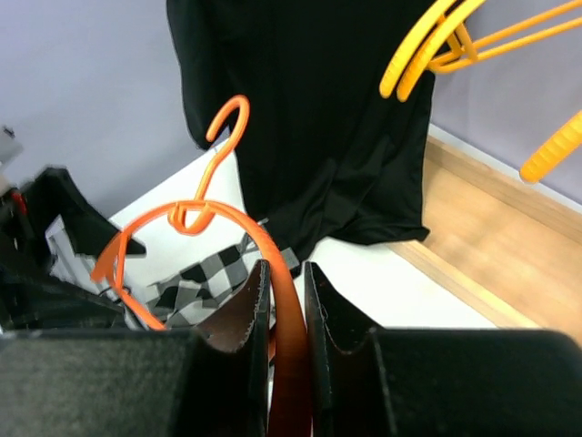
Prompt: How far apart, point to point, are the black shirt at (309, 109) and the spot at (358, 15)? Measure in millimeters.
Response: 142 mm

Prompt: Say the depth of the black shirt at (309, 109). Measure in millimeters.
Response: 549 mm

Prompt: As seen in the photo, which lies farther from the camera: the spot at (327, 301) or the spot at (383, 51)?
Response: the spot at (383, 51)

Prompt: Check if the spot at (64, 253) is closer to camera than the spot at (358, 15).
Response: no

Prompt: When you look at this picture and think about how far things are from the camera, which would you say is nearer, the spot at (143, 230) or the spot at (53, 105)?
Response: the spot at (53, 105)

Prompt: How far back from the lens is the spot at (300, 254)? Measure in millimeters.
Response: 644 mm

